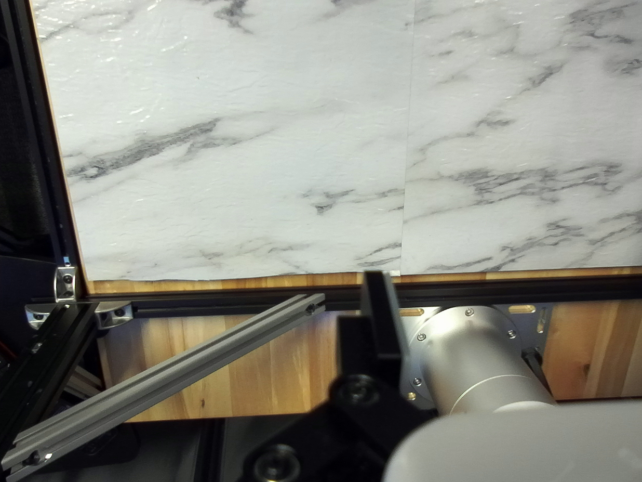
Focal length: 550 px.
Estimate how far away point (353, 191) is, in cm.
51.3
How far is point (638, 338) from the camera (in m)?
0.603
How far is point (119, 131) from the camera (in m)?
0.474
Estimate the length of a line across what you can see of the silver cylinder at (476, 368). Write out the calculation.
True span ≈ 9.0 cm
Edge pixels: (431, 393), (515, 348)
Span in the image = √((515 - 431)² + (393 - 348)²) = 95 px
